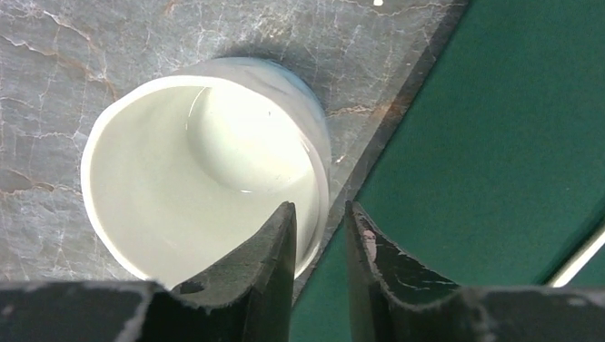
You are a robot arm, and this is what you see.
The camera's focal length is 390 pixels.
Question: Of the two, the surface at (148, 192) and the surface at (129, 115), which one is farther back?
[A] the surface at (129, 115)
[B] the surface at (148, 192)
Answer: [B]

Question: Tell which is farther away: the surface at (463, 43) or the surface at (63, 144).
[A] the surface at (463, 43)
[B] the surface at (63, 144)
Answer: [B]

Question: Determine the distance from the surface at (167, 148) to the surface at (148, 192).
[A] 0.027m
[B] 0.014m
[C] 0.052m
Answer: [A]

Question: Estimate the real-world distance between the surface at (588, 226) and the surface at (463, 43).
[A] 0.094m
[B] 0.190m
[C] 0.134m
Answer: [C]

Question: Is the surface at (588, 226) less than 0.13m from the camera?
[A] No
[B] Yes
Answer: [A]

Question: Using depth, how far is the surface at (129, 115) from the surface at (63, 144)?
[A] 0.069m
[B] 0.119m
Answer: [B]

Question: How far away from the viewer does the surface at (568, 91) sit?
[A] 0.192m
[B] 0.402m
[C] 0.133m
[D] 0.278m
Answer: [A]

